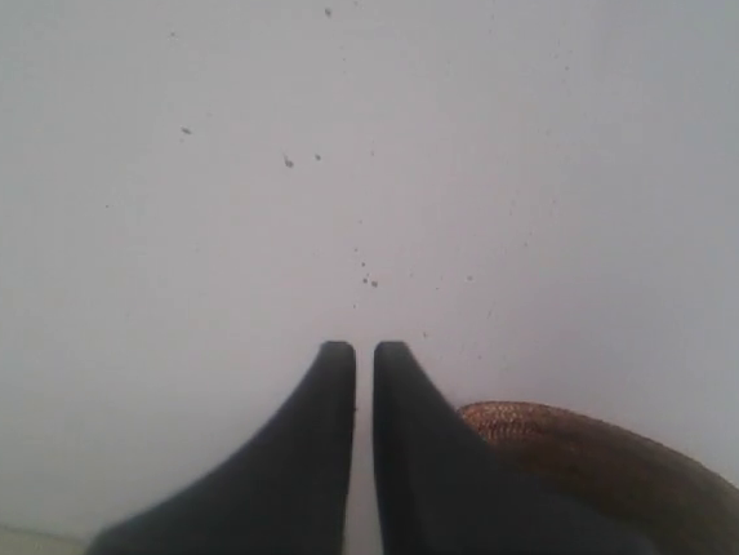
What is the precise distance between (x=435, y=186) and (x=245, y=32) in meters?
0.214

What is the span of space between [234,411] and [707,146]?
20.01 inches

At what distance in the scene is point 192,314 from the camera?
606 mm

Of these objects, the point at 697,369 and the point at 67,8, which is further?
the point at 697,369

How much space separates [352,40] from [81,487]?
19.77 inches

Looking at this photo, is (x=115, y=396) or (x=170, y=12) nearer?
(x=170, y=12)

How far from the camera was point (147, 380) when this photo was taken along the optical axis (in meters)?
0.622

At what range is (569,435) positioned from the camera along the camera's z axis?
641 mm

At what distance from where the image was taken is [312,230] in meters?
0.588

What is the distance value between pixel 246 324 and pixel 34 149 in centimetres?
24.4

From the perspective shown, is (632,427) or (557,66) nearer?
(557,66)

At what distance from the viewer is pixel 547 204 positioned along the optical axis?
1.923 ft

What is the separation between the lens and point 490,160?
0.573 meters

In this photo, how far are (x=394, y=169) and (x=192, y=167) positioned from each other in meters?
0.182

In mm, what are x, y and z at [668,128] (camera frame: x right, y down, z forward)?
(270, -134, 569)

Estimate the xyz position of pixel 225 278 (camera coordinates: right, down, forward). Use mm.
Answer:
(-136, 0, 598)

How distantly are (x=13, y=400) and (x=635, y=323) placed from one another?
1.974ft

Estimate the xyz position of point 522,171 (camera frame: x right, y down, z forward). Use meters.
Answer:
(0.140, -0.097, 0.576)

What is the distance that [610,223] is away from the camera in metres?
0.594

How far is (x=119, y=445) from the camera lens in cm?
63.7

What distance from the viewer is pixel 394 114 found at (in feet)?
1.835
